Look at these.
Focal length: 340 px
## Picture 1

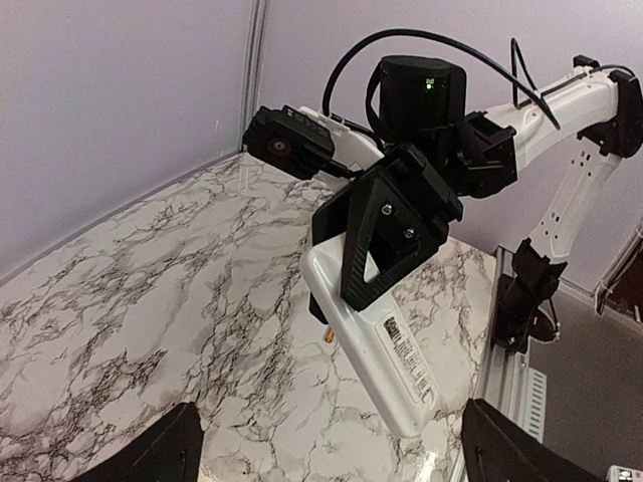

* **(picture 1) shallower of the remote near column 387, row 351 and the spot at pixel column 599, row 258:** the remote near column 387, row 351
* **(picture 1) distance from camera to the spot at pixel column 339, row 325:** 18.1 centimetres
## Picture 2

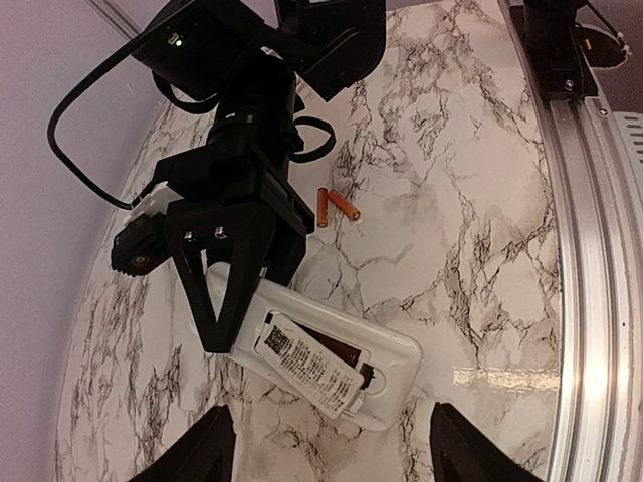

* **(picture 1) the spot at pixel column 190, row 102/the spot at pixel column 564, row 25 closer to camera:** the spot at pixel column 564, row 25
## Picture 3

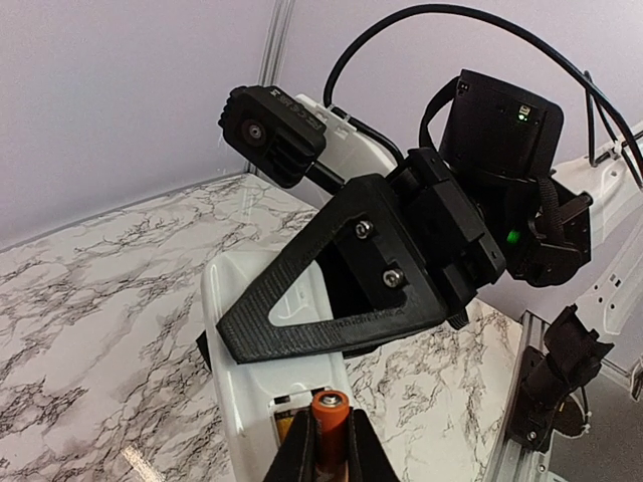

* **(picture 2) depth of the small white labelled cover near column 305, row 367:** 15.1 centimetres
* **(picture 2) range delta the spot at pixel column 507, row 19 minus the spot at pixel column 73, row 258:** -17.7 centimetres
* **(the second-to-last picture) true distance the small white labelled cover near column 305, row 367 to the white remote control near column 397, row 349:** 4.3 centimetres
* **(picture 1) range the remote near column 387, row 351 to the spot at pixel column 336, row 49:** 72.3 centimetres
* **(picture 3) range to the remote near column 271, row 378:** 10.2 centimetres
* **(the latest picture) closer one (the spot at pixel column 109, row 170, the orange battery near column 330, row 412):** the orange battery near column 330, row 412
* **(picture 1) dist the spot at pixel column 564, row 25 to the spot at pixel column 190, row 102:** 80.9 centimetres
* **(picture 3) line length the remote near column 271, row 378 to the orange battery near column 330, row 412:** 2.5 centimetres
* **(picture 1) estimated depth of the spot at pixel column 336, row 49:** 69.0 centimetres
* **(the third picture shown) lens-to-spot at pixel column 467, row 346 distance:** 47.4 centimetres
